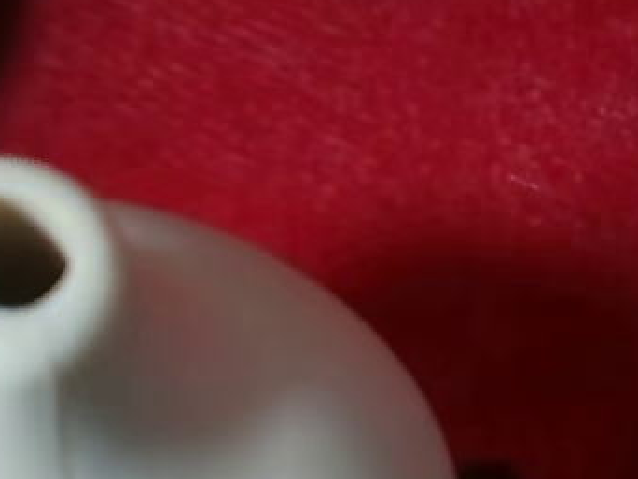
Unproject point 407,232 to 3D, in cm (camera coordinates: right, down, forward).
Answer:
(1.2, -0.1, 15.7)

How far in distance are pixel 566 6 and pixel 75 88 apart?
0.071 meters

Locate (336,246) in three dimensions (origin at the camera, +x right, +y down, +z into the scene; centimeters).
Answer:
(0.3, 0.1, 16.0)

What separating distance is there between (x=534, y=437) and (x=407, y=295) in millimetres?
27

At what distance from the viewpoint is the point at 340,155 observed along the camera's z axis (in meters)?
0.157

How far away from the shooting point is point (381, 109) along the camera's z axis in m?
0.154

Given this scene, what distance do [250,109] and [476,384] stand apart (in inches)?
1.99

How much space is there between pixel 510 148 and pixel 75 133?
2.50 inches

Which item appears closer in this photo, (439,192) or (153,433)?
(153,433)

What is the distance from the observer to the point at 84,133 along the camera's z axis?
16.7 centimetres

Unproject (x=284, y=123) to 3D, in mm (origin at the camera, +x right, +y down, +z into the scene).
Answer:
(-5, -16, 158)

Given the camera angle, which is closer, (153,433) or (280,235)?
(153,433)

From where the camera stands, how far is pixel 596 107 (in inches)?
5.73

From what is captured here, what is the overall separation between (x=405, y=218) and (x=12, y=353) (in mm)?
92

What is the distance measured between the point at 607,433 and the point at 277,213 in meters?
0.056

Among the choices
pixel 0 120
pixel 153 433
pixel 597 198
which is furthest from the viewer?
pixel 0 120

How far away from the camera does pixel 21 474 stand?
71 mm

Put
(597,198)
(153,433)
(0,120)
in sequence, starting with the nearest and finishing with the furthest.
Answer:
(153,433), (597,198), (0,120)

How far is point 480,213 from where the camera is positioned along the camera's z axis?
6.03 inches

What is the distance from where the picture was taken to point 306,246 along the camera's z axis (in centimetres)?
16.2

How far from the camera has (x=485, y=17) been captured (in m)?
0.147

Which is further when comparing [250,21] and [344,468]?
[250,21]

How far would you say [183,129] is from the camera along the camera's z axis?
162 millimetres
